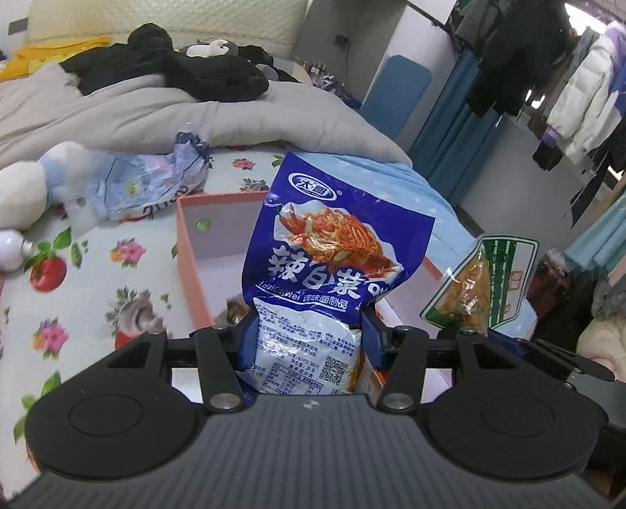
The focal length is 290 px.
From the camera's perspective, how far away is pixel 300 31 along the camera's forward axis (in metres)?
1.600

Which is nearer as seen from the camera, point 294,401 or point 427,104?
point 294,401

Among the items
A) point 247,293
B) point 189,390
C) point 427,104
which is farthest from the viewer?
point 427,104

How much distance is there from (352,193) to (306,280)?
66 millimetres

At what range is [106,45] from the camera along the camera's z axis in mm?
1021

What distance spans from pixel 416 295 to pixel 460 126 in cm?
207.8

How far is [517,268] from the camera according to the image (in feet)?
0.727

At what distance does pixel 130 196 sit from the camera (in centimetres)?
43.1

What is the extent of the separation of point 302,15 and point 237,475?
2145 millimetres

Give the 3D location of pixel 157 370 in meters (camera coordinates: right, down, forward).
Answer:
(-0.044, 0.035, 0.069)

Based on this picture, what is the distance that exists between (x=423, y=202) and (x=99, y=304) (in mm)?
834

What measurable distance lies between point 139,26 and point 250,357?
6.241 ft

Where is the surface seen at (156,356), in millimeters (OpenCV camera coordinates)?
(-48, 34, 76)

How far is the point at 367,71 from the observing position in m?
1.695

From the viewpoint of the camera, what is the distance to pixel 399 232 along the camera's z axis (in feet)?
0.611

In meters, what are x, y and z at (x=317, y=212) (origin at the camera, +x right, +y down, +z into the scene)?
(0.003, -0.020, 0.174)

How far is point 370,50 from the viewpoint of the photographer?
1.626 m

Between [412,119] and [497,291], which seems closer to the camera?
[497,291]

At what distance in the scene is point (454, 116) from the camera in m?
1.988

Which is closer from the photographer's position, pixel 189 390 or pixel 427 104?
pixel 189 390

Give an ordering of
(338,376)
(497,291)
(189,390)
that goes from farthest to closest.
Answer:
(189,390) → (497,291) → (338,376)

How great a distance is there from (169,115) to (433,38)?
1922 millimetres

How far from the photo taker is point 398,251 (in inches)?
7.23
